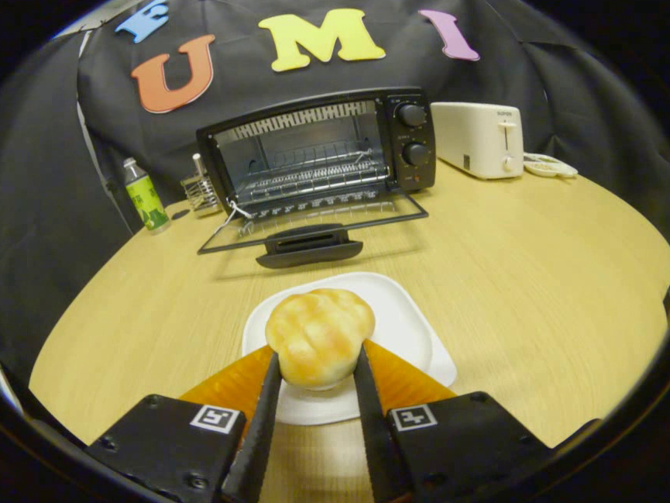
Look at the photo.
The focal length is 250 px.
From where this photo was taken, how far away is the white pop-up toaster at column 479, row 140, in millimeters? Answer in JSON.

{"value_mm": 333}

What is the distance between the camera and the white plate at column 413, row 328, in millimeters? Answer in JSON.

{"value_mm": 172}

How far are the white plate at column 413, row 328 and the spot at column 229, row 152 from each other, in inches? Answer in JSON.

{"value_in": 14.7}

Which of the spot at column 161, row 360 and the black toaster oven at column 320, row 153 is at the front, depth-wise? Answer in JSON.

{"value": "spot at column 161, row 360"}

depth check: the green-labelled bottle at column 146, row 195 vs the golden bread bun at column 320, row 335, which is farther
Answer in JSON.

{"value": "green-labelled bottle"}

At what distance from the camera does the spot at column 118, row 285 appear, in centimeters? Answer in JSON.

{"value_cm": 31.1}

